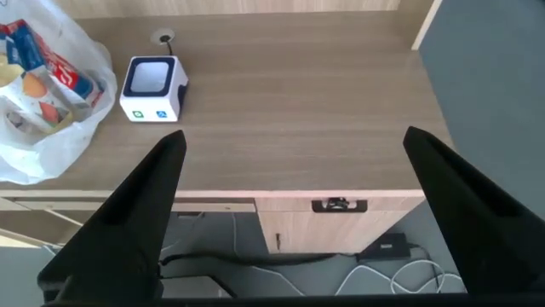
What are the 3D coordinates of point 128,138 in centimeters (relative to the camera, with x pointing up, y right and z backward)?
(2.7, -26.4, -50.7)

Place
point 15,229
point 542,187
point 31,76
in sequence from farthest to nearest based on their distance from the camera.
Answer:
point 542,187
point 15,229
point 31,76

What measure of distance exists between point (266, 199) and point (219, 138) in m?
0.143

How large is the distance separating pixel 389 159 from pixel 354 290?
802mm

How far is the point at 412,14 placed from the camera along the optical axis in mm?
604

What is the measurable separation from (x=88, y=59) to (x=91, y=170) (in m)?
0.236

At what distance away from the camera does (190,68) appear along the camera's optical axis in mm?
577

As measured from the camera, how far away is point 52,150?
44.5cm

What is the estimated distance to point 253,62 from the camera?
581 millimetres

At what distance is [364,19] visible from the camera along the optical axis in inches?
25.23

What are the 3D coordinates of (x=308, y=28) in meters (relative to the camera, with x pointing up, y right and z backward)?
(0.285, 0.084, -0.633)

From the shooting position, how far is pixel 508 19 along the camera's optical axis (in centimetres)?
173.0

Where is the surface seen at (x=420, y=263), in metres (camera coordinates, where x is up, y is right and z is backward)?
(-0.443, 0.592, -1.102)

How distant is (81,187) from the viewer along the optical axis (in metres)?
0.470

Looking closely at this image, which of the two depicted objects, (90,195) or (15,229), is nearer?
(90,195)

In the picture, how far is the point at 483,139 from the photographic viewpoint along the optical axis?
129.3cm

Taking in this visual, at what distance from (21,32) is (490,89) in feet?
6.052

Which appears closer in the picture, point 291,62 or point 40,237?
point 291,62

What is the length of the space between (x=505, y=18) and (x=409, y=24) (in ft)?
5.599

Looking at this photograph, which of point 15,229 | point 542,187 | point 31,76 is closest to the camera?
point 31,76

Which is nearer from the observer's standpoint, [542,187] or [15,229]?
[15,229]

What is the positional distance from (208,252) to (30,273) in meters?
0.661

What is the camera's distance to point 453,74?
4.924ft
